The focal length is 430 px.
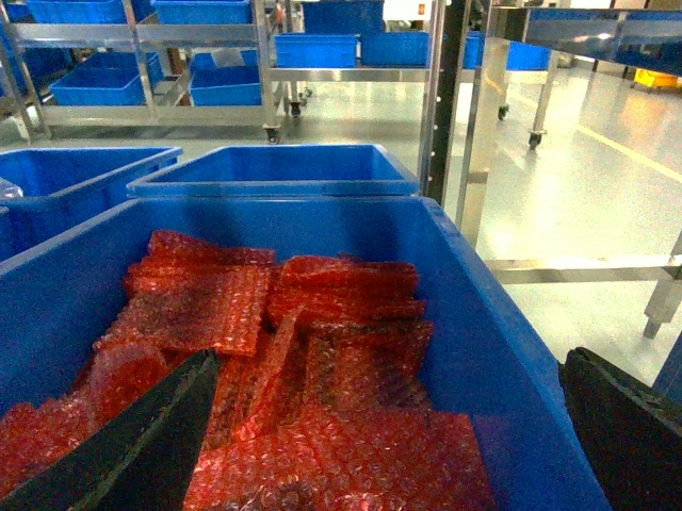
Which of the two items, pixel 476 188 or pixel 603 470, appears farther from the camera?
pixel 476 188

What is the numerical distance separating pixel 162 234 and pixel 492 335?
0.359m

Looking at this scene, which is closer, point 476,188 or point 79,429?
point 79,429

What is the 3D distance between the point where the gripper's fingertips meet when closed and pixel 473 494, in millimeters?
157

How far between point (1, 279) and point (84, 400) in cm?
10.2

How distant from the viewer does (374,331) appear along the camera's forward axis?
39.2 centimetres

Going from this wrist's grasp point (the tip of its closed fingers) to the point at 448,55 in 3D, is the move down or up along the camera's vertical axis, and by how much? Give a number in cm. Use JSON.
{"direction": "up", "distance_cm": 35.0}

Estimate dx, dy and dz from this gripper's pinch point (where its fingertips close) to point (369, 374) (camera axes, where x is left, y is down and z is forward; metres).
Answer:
(-0.008, 0.069, 0.249)

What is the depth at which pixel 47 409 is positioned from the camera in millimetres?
253

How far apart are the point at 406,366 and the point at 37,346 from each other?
0.303 meters

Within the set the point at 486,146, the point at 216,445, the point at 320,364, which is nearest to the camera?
the point at 216,445

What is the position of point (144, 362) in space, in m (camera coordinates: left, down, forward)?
(0.141, 0.069, 0.293)

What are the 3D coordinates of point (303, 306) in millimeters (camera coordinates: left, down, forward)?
(40, 38, 374)

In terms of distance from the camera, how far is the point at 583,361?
9.4cm

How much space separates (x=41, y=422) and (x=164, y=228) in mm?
281

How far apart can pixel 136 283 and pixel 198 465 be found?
251 millimetres

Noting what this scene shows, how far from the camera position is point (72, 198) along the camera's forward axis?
53.3 centimetres

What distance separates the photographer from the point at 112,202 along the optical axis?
633 mm

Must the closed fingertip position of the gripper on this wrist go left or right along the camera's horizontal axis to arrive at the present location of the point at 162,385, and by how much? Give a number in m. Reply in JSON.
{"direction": "left", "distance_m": 0.045}

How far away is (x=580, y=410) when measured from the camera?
0.093m

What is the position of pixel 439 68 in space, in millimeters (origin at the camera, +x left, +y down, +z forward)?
(-146, -312, 682)

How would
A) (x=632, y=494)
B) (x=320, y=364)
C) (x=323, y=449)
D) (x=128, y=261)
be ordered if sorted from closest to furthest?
(x=632, y=494)
(x=323, y=449)
(x=320, y=364)
(x=128, y=261)

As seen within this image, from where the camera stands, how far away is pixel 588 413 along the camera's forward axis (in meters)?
0.090

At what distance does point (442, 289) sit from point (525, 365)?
0.531 ft

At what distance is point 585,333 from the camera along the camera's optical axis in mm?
1016

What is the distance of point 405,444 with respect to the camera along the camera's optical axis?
0.751ft

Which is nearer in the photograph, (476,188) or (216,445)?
(216,445)
